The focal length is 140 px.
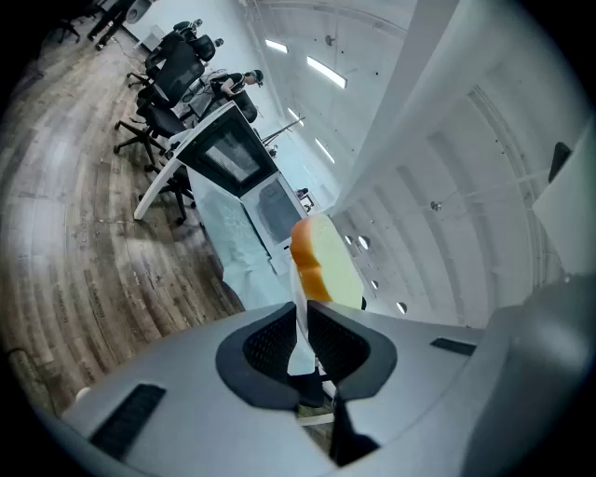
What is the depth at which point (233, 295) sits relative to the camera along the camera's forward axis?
1224 millimetres

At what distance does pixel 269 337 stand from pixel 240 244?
44.8 centimetres

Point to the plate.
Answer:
[298, 288]

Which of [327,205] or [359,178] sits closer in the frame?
[359,178]

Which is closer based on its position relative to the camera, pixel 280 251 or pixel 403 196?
pixel 280 251

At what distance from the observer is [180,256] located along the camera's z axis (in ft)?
2.97

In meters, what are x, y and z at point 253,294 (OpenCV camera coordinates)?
(-0.158, 0.204, 0.451)

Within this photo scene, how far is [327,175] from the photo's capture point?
5044 millimetres

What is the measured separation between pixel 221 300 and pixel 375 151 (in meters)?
2.30

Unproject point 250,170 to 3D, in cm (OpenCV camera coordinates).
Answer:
(-21.0, -27.5, 54.8)

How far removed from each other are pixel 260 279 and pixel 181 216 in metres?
1.22

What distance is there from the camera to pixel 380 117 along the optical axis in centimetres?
102.5

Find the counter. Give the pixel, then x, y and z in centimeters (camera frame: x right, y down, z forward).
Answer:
(223, 234), at (-26.9, -0.5, 46.5)

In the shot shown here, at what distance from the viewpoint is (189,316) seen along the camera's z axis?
0.72 meters

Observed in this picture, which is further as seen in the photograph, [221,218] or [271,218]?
[271,218]

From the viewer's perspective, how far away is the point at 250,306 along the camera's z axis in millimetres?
453

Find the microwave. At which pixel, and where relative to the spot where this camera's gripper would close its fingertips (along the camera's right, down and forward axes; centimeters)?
(227, 154), offset (-25.5, -33.5, 30.5)

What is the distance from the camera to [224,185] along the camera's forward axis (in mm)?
523

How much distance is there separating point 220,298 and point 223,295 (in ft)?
0.16

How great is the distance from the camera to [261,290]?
1.477ft
